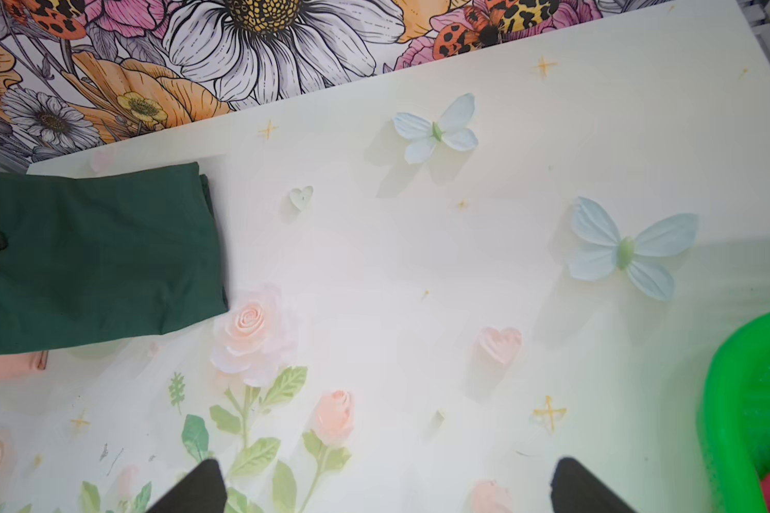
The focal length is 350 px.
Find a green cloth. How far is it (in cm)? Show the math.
Pixel: (109, 269)
Edges: (61, 177), (65, 347)
Span in pixels = √((65 - 61)² + (347 - 177)²) = 170 px
True span ≈ 21.9 cm
Distance from the camera = focal length × true span / span in pixels = 350 × 21.9 / 170 = 45.1 cm
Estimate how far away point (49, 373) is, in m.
0.453
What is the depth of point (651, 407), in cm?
27.9
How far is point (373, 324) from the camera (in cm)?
36.4
